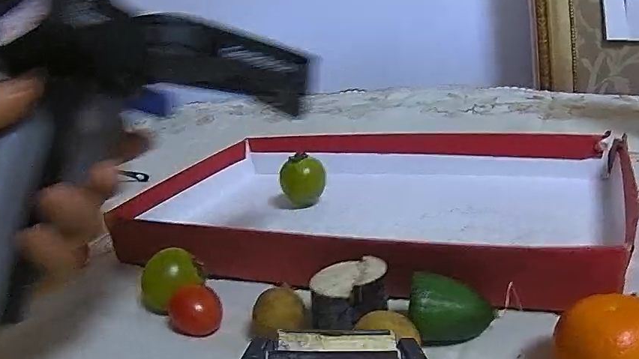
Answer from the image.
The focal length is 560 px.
[request] If the image is covered over from the top downward, is the green tomato seen at 304,179 hidden before the orange seen at 608,338?
(a) no (b) yes
[reply] b
[request] From the viewpoint of someone standing in front of the camera but facing away from the lens, on which side, right or left, does the green tomato seen at 304,179 sit relative to the orange seen at 608,338?
(a) left (b) right
[reply] a
[request] After a horizontal flip (left swapped with right), which half of the image would the orange seen at 608,338 be in, left or right?
(a) right (b) left
[reply] b
